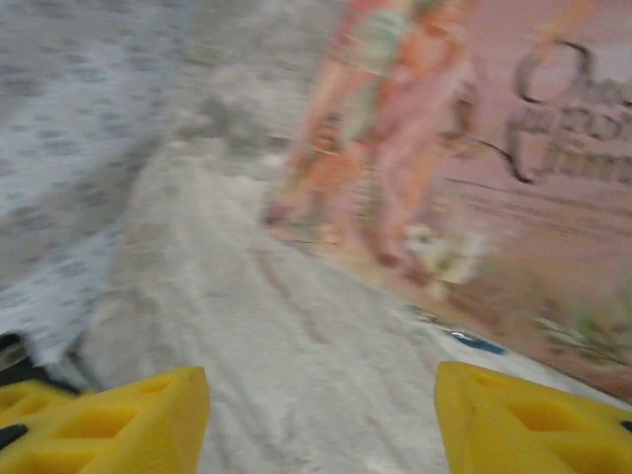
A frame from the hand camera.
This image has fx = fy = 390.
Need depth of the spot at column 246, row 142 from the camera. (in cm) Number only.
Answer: 42.5
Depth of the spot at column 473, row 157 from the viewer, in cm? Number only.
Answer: 16.8
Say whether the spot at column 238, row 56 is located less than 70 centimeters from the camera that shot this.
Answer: Yes
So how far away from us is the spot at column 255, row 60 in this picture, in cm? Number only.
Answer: 45.3
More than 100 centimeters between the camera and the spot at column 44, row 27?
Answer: No
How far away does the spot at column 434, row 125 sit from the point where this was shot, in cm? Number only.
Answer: 18.4
